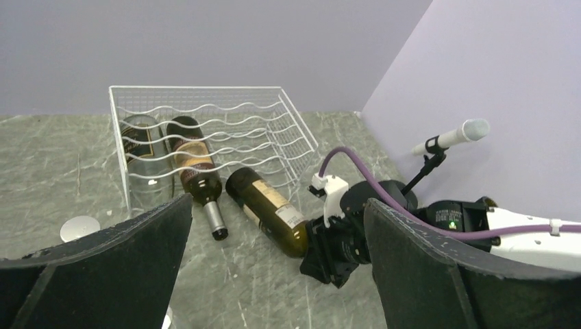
The real-world width of the dark green wine bottle near (269, 209) is close to 2.8 inches.
As the crow flies, the dark green wine bottle near (269, 209) to the wine rack near (259, 137) is 12.2 inches.
Seen from the camera, the wine rack lies at a depth of 31.8 inches.
